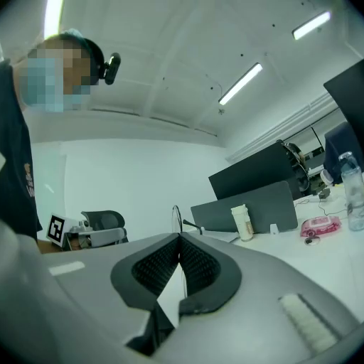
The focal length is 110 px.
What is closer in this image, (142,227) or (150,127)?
(142,227)

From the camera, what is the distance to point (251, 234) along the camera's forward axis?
483mm

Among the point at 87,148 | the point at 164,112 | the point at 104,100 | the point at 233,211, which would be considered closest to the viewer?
the point at 233,211

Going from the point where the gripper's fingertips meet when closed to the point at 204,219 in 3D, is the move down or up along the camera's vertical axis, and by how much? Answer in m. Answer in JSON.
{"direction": "down", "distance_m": 0.266}

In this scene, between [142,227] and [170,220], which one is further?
[170,220]

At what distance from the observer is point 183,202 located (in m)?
1.960

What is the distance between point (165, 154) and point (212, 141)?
1962mm

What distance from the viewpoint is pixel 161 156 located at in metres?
2.128

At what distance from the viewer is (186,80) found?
70.16 inches

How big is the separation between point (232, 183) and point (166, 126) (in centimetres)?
257.4

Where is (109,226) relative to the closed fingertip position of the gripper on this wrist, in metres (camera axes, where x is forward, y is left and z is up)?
(0.491, 0.471, -0.245)

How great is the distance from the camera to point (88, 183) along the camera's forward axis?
1.334 m

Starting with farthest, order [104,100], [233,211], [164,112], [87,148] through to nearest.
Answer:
[164,112], [104,100], [87,148], [233,211]

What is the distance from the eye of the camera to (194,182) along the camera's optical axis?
2.265 metres

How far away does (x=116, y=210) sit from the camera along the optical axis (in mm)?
1416

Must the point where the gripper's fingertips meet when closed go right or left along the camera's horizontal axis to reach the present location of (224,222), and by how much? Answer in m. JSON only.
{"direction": "right", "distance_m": 0.308}

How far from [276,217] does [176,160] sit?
2050 mm

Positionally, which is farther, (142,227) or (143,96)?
(143,96)

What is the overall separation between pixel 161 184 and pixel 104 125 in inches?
70.94

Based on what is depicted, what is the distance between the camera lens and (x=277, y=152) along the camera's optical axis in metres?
0.501

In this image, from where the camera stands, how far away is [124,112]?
217.0 cm

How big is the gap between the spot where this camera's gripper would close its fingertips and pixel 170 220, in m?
1.740

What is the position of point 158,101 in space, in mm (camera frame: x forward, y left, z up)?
(2197, 553, 1959)

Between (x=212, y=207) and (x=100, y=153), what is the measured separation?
1.971m

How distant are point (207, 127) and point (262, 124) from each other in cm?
175.2

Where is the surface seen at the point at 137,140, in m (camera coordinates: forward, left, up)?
(2.021, 0.913, 0.857)

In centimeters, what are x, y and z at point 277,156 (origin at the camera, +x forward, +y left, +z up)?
(50.5, -56.8, 15.1)
